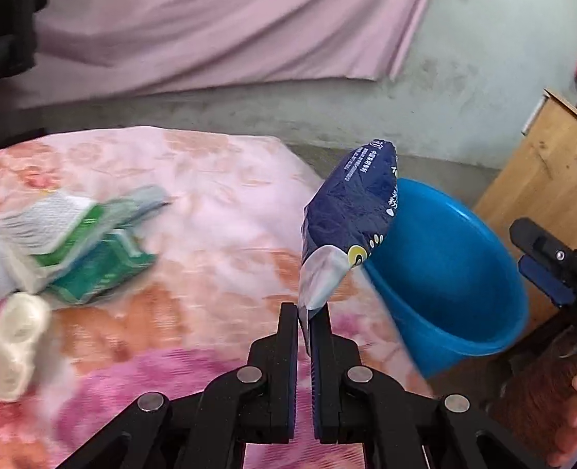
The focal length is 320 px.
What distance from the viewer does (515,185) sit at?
674mm

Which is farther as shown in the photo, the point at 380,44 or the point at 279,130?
the point at 279,130

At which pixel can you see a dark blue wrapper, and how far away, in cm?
[351, 214], 10.4 cm

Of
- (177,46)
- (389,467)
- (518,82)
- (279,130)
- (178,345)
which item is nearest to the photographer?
(389,467)

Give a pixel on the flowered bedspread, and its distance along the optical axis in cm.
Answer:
(205, 275), 20.7 cm

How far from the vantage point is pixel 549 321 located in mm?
643

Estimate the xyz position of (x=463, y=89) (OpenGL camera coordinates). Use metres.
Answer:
(0.927, 0.772, -1.373)

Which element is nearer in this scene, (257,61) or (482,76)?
(257,61)

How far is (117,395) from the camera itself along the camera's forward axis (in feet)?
0.41

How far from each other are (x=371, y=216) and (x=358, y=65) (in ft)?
3.78

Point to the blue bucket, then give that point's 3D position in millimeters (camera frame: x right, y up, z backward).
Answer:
[452,297], at (253, -98, -437)

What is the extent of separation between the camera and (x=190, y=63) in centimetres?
84.5

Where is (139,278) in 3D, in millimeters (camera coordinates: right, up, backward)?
(-98, -29, -190)

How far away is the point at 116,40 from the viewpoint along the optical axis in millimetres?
702

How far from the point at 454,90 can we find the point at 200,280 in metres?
1.68

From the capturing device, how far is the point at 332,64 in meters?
1.03

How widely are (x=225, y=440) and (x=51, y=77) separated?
1.08 m

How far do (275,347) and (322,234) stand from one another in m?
0.04

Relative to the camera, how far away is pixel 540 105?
0.56 metres

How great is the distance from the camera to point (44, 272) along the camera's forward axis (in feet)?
0.46
